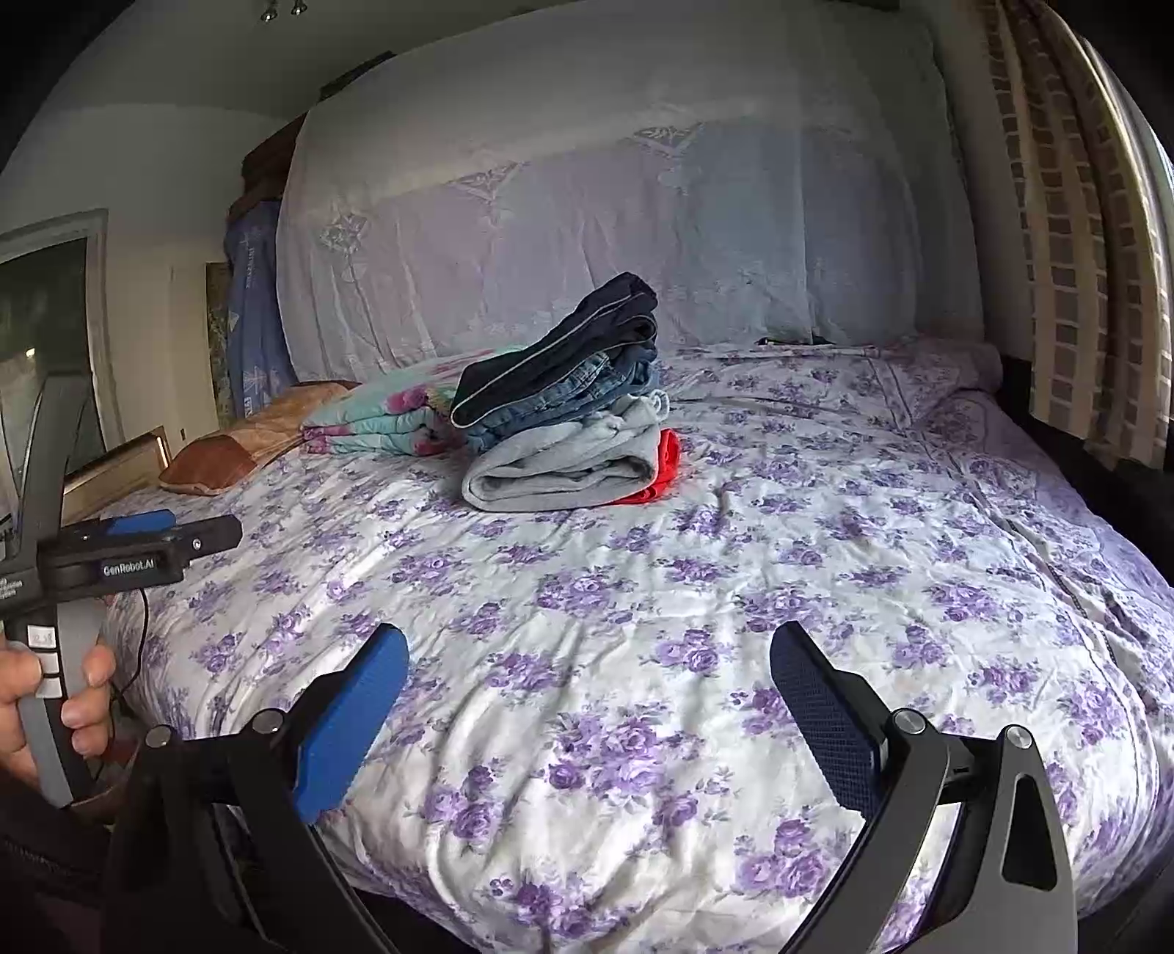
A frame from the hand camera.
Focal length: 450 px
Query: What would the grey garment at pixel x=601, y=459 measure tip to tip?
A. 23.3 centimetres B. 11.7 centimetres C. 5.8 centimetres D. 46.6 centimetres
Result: A
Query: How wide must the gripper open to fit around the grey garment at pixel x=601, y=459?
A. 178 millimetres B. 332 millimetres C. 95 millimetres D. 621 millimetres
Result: C
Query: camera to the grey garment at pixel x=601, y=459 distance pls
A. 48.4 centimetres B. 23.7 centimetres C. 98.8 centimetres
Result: A
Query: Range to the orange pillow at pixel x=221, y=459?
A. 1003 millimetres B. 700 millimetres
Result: B
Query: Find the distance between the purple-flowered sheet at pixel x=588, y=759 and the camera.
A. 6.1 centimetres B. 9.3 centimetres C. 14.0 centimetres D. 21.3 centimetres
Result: D
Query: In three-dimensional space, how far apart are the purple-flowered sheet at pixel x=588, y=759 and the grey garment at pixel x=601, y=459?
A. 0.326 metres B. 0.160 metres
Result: A
